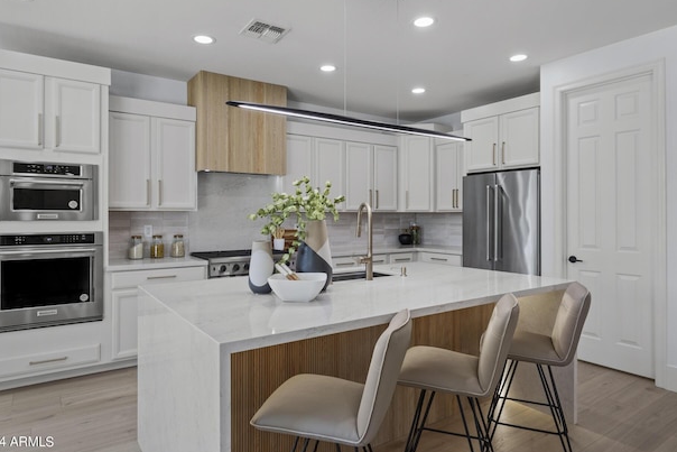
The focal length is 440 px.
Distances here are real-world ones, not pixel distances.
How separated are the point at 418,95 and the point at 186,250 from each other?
9.74ft

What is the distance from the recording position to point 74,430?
258 cm

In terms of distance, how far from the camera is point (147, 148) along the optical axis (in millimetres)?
3864

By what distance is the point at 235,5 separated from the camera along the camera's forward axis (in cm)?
282

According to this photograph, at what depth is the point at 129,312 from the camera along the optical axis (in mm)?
3584

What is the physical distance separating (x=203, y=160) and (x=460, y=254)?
9.46 ft

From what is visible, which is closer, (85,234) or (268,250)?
(268,250)

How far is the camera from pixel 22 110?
10.4 ft

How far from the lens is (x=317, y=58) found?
3.75m

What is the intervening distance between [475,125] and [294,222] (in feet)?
7.46

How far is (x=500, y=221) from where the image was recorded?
169 inches

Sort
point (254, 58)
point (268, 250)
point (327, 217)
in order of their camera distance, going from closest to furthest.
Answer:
point (268, 250), point (254, 58), point (327, 217)

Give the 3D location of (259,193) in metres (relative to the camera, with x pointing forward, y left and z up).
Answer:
(4.79, 0.86, 0.35)

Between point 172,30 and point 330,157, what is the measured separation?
2255 millimetres

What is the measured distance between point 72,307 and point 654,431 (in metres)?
3.96

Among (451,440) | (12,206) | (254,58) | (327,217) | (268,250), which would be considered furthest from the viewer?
(327,217)

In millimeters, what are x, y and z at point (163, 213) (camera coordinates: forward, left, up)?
(4236, 1691, 119)

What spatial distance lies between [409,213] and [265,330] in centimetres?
501

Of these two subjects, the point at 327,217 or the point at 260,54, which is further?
the point at 327,217

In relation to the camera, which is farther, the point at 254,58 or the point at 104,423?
the point at 254,58

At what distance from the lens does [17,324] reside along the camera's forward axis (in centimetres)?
316

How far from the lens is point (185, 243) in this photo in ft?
14.3

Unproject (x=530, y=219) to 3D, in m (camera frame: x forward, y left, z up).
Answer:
(4.05, -1.75, 0.06)
